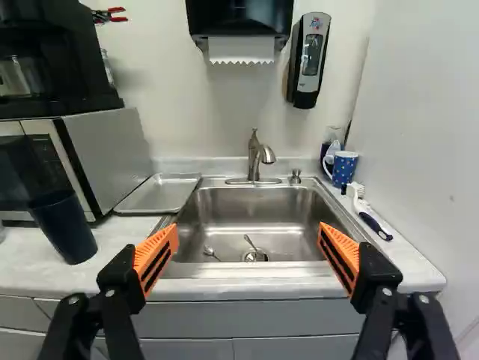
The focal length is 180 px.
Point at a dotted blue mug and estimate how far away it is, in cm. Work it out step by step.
Pixel: (345, 159)
Endpoints: (334, 185), (345, 151)
Size in pixels = sqrt((345 - 334)**2 + (185 - 151)**2) = 36 px
Actual size ~ 14.6 cm
Depth = focal length * actual size / size in pixels = 180 * 14.6 / 36 = 73.0 cm
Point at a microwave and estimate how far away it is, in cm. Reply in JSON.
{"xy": [92, 154], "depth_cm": 49.9}
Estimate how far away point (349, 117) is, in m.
0.805
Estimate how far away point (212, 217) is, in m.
0.807
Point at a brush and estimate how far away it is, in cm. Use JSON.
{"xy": [355, 190], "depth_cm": 65.3}
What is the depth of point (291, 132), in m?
0.834
